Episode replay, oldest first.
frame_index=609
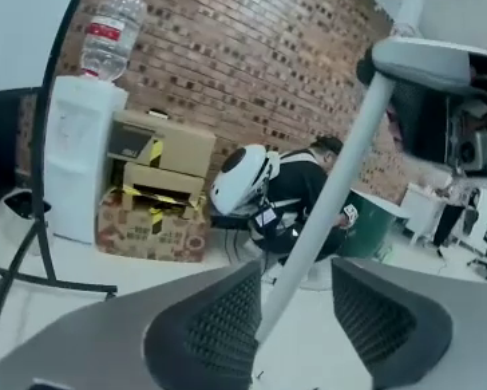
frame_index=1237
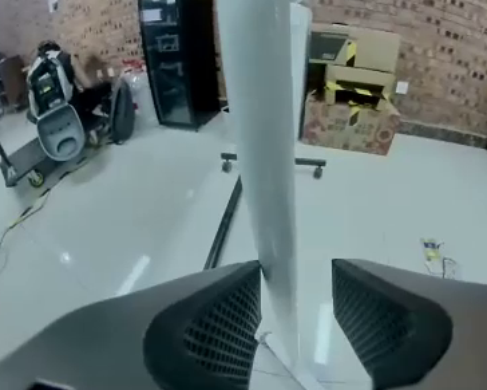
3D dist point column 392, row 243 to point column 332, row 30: 1.11 m
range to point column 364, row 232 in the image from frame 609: 1.45 m
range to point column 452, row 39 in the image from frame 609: 1.17 m
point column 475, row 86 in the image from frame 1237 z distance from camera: 0.75 m
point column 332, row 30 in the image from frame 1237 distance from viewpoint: 0.77 m
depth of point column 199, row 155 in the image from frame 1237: 1.26 m
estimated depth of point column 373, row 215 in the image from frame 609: 1.33 m
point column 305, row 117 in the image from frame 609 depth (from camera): 1.47 m
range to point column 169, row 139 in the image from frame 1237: 1.43 m
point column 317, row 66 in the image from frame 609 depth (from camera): 1.29 m
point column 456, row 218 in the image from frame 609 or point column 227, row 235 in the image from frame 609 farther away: point column 456, row 218 in the image from frame 609
